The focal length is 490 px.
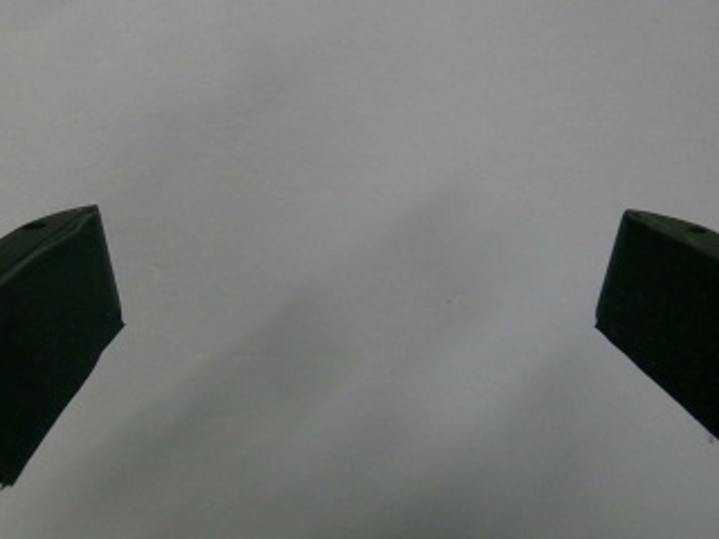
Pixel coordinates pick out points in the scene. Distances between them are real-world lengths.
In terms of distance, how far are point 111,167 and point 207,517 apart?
0.371 feet

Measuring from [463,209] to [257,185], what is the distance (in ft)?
0.227

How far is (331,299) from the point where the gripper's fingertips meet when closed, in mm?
46

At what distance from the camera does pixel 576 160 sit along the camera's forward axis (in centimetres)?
17.4

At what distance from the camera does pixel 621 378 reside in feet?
0.499

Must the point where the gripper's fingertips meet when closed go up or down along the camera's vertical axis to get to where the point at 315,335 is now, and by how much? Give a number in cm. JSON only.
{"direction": "down", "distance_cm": 2.5}

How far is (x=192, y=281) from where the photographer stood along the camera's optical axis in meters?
0.149

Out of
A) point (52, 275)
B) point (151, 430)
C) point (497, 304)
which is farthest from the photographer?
point (497, 304)

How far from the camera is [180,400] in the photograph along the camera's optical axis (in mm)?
138

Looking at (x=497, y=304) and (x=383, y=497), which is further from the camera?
(x=497, y=304)

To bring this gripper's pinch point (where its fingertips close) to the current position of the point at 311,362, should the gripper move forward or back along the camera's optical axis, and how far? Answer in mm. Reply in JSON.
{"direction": "forward", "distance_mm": 37}

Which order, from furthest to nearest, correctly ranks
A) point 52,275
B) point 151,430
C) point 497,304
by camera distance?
1. point 497,304
2. point 151,430
3. point 52,275

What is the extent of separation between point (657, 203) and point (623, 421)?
0.075 metres

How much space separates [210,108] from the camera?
16.7 centimetres

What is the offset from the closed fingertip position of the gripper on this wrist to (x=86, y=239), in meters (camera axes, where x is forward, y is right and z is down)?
(-0.031, -0.043, 0.000)

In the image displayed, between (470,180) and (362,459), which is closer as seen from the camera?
(362,459)

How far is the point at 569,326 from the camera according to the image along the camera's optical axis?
0.510 ft

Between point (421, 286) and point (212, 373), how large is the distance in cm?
6.9

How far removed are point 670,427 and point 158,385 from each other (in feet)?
0.496

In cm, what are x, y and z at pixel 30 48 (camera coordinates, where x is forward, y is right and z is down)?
(16.8, -11.9, -8.0)

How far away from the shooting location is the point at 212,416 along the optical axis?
137 millimetres

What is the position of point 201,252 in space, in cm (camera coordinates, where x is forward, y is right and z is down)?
(15.2, -5.0, -0.5)

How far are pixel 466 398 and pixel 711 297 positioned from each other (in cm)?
8.3

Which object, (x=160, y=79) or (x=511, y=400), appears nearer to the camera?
(x=511, y=400)

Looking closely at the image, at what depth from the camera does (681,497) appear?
5.63 inches

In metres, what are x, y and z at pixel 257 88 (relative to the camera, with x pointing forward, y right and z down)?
(0.172, -0.037, -0.065)

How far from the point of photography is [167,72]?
0.170m
